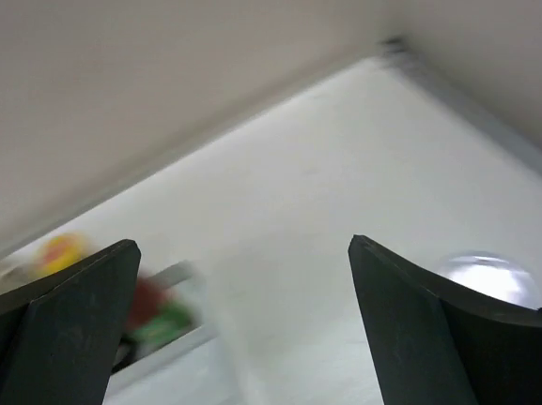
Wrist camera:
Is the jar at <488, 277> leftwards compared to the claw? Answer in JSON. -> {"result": false}
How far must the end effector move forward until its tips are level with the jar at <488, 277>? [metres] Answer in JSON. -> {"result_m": 0.081}
